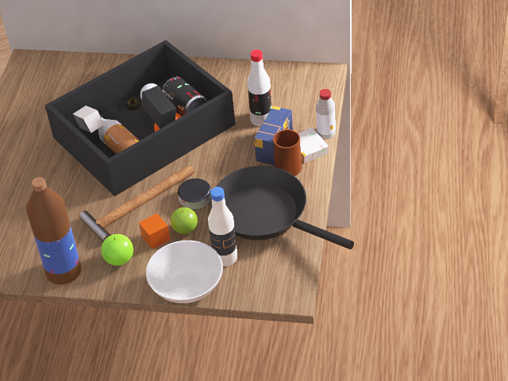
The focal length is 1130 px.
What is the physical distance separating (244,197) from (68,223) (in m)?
0.484

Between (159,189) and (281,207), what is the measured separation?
320mm

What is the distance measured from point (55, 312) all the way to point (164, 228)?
941 millimetres

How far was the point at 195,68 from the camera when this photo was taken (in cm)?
307.7

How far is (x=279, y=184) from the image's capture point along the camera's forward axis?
290.4cm

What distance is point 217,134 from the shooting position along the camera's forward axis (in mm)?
3061

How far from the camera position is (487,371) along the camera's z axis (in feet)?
10.878

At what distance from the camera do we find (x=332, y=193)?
3.633m

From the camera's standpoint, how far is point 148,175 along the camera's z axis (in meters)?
2.966

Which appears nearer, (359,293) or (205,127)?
(205,127)

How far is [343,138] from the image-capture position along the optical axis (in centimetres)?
345.1

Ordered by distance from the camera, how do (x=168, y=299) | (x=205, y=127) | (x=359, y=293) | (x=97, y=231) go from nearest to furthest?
(x=168, y=299)
(x=97, y=231)
(x=205, y=127)
(x=359, y=293)

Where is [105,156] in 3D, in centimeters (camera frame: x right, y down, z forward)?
(-37.6, -8.5, 285.7)

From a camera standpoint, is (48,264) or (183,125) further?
(183,125)

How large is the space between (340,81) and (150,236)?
77.8 cm

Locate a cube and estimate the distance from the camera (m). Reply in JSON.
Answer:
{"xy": [154, 231], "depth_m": 2.761}

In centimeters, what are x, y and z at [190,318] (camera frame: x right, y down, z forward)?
(-19.6, 39.9, 351.8)

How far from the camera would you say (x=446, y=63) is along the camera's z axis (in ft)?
14.056
